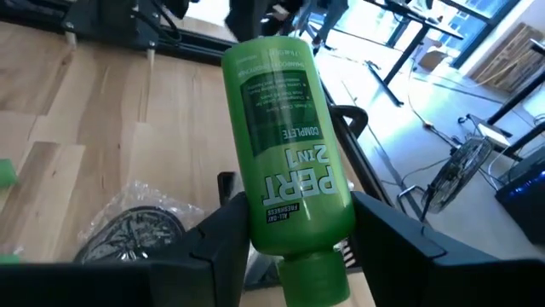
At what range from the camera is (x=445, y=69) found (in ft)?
15.273

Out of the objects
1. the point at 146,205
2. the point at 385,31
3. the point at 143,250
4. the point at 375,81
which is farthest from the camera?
the point at 385,31

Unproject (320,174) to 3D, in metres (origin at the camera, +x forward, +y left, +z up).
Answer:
(0.094, -0.014, -0.007)

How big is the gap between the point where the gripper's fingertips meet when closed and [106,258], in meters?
0.202

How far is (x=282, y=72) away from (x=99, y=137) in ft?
0.957

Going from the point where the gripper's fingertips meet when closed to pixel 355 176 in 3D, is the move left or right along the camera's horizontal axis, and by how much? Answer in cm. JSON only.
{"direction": "right", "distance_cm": 11.1}

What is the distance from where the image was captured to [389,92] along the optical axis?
3.021 meters

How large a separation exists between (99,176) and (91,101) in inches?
4.72

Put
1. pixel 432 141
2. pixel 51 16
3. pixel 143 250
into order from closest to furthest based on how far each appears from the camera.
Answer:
pixel 143 250, pixel 51 16, pixel 432 141

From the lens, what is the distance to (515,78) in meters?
4.362

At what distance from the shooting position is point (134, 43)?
422 mm

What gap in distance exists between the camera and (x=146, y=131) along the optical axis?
34.2cm

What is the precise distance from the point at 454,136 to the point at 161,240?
324.1 centimetres

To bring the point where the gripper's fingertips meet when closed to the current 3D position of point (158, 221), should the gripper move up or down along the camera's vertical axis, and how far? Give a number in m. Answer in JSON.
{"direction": "down", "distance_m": 0.046}

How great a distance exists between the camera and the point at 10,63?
33.6 centimetres

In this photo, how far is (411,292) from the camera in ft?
0.212

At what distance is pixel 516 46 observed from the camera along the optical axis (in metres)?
4.084

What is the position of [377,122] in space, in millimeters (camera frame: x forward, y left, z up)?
(2456, -887, 277)

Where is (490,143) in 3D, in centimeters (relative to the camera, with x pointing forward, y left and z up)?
(159.5, -123.6, 5.7)

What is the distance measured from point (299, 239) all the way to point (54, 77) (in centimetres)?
40.8

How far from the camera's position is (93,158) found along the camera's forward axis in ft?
0.953

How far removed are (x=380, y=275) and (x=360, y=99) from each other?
108.48 inches

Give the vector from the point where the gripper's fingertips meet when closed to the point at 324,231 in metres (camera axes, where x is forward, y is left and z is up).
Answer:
(-0.021, -0.004, -0.006)

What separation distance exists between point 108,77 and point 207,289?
1.373 feet

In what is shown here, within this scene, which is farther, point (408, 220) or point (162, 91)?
point (162, 91)

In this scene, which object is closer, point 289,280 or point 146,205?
point 289,280

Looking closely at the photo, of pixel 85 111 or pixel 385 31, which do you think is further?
pixel 385 31
